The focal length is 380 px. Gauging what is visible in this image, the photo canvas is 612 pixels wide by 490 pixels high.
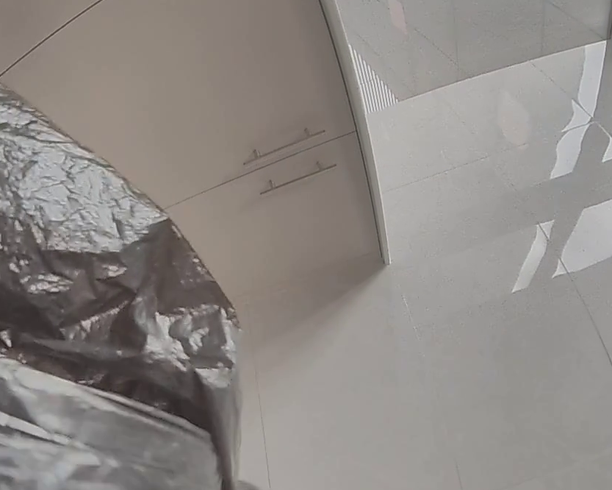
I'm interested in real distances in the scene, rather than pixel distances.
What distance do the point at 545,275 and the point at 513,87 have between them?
27.36 inches

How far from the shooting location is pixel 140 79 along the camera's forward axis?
0.50 meters

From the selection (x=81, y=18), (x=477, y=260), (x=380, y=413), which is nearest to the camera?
(x=81, y=18)

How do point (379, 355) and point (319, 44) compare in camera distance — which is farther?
point (379, 355)

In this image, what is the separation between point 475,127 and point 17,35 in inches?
47.08

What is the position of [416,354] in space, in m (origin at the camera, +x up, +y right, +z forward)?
(-0.237, 0.255, 0.849)

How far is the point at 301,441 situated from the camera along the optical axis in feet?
2.61

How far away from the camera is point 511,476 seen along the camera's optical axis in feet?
2.16

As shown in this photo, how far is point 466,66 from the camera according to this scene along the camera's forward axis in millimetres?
1247

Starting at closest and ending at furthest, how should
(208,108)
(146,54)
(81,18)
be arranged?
(81,18) → (146,54) → (208,108)

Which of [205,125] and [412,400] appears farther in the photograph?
[412,400]

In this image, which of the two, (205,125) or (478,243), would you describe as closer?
(205,125)

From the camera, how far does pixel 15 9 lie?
0.36 metres

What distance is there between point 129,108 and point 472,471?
90.4 cm

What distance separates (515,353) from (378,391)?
1.017 feet

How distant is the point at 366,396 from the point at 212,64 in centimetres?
71.6

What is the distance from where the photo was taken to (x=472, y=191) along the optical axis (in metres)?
1.05

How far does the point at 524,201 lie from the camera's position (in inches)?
39.16

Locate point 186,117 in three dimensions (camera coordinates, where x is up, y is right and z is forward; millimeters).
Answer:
(206, -180, 573)

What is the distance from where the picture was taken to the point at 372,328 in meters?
0.91

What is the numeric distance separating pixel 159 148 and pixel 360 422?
686mm

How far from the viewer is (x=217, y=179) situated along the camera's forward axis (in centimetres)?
68.6

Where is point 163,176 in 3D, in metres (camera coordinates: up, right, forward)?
(0.128, -0.249, 0.648)
